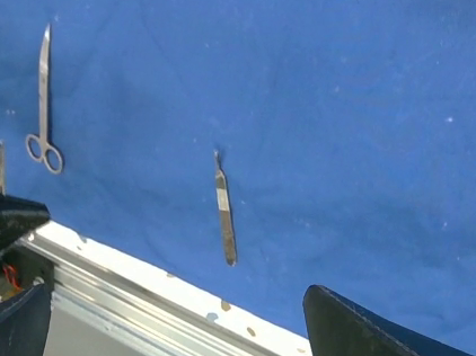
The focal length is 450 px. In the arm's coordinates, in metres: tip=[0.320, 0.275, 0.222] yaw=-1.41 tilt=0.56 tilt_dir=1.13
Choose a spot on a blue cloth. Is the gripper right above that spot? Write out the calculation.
Blue cloth: at (360, 92)
Spot straight below the gripper: (313, 124)
Gap right in the image ≈ 0.026 m
Gap up in the image ≈ 0.024 m
Image right, in the arm's axes = (cos(yaw), sin(yaw)) = (cos(-1.41), sin(-1.41)) = (0.160, -0.987)
Image up, in the arm's axes = (-sin(yaw), cos(yaw)) = (0.987, 0.160)
Move = gap right · image right + gap up · image up = 0.026 · (0.160, -0.987) + 0.024 · (0.987, 0.160) = (0.028, -0.022) m
Target = tip + move = (0.320, 0.275) + (0.028, -0.022) = (0.348, 0.253) m
Distance to move = √(0.028² + (-0.022)²) = 0.036 m
Lined up (within 0.02 m)? 0.036 ≥ 0.02, so no
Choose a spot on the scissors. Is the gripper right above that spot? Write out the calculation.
Scissors: at (40, 148)
Spot straight below the gripper: (313, 124)
Gap right in the image ≈ -0.262 m
Gap up in the image ≈ -0.065 m
Image right, in the arm's axes = (cos(yaw), sin(yaw)) = (cos(-1.41), sin(-1.41)) = (0.160, -0.987)
Image up, in the arm's axes = (-sin(yaw), cos(yaw)) = (0.987, 0.160)
Move = gap right · image right + gap up · image up = -0.262 · (0.160, -0.987) + (-0.065) · (0.987, 0.160) = (-0.106, 0.248) m
Target = tip + move = (0.320, 0.275) + (-0.106, 0.248) = (0.214, 0.523) m
Distance to move = √((-0.106)² + 0.248²) = 0.270 m
Lined up (within 0.02 m)? 0.270 ≥ 0.02, so no
